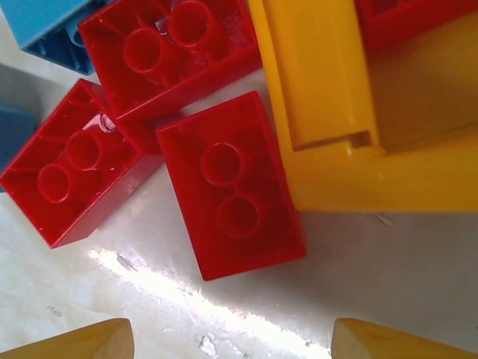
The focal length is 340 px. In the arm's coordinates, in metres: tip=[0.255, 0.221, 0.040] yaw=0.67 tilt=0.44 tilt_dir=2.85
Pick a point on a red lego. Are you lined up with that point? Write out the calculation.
Red lego: at (222, 155)
Going straight down, the gripper lands at: (254, 296)
Offset right in the picture: about -0.006 m
Offset up in the picture: about 0.049 m
Picture right, in the arm's axes = (cos(yaw), sin(yaw)) = (cos(0.67), sin(0.67)) = (0.784, 0.621)
Picture up, in the arm's axes = (-sin(yaw), cos(yaw)) = (-0.621, 0.784)
Move = offset right * picture right + offset up * picture up = -0.006 * (0.784, 0.621) + 0.049 * (-0.621, 0.784) = (-0.035, 0.035) m
New position = tip + move = (0.255, 0.221) + (-0.035, 0.035) = (0.220, 0.256) m
Length of the move = sqrt((-0.035)^2 + 0.035^2) = 0.049 m
Lined up (within 0.02 m)? 0.049 >= 0.02, so no
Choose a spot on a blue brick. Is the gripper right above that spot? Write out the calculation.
Blue brick: at (42, 21)
Going straight down, the gripper lands at: (254, 296)
Offset right in the picture: about -0.056 m
Offset up in the picture: about 0.088 m
Picture right, in the arm's axes = (cos(yaw), sin(yaw)) = (cos(0.67), sin(0.67)) = (0.784, 0.621)
Picture up, in the arm's axes = (-sin(yaw), cos(yaw)) = (-0.621, 0.784)
Move = offset right * picture right + offset up * picture up = -0.056 * (0.784, 0.621) + 0.088 * (-0.621, 0.784) = (-0.099, 0.034) m
New position = tip + move = (0.255, 0.221) + (-0.099, 0.034) = (0.156, 0.255) m
Length of the move = sqrt((-0.099)^2 + 0.034^2) = 0.105 m
Lined up (within 0.02 m)? 0.105 >= 0.02, so no
